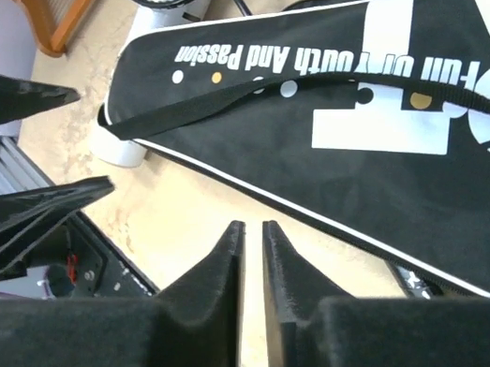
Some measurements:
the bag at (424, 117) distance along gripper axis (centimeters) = 9.6
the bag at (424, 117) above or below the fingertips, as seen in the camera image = above
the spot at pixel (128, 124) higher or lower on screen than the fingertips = higher
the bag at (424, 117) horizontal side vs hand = right
